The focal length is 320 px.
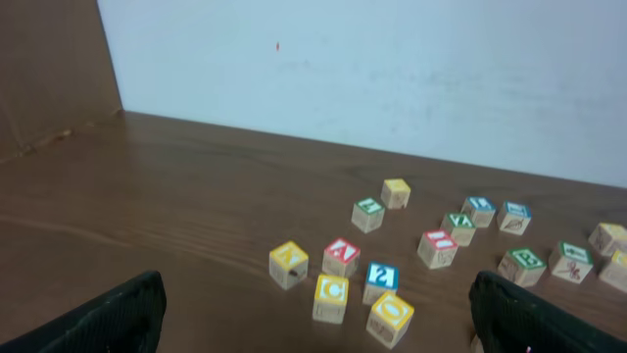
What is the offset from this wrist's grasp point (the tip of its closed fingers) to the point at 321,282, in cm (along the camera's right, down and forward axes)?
(0.7, 6.6, 20.6)

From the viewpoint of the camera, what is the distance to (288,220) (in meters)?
0.424

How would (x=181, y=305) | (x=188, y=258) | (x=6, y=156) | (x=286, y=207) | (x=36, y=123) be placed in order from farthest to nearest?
(x=36, y=123) > (x=6, y=156) > (x=286, y=207) > (x=188, y=258) > (x=181, y=305)

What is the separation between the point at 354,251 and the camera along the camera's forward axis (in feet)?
1.116

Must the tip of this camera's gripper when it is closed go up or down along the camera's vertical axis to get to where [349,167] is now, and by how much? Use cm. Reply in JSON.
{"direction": "up", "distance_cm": 5.1}

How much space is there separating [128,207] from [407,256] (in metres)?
0.364

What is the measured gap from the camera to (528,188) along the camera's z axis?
1.784 feet

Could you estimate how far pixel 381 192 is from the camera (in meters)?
0.497

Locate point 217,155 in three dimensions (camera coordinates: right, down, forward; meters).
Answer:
(-0.171, -0.038, 0.556)

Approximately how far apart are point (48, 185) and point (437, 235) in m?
0.529

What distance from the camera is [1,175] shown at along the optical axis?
457 millimetres

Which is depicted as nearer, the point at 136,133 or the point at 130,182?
the point at 130,182

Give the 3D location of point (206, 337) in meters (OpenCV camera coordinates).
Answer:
(-0.096, 0.141, 0.278)

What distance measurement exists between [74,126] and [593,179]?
0.968 meters

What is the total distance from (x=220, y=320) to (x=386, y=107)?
1.469 ft

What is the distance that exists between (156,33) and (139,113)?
179 millimetres

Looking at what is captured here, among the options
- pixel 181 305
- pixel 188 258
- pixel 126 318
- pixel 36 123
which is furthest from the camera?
pixel 36 123

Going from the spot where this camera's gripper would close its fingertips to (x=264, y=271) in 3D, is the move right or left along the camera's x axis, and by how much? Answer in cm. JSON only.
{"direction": "left", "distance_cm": 5.5}

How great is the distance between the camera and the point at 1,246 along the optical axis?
0.346 m

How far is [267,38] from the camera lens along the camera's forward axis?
56.7 cm

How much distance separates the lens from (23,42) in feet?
1.594

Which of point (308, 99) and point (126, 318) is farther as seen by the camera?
point (308, 99)

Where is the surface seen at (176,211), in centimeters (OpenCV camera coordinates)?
(-18.4, 4.5, 42.0)

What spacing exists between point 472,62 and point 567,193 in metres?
0.280

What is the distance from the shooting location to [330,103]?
1.977 feet

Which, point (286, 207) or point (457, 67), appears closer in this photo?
point (286, 207)

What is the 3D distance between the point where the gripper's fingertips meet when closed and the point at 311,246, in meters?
0.293
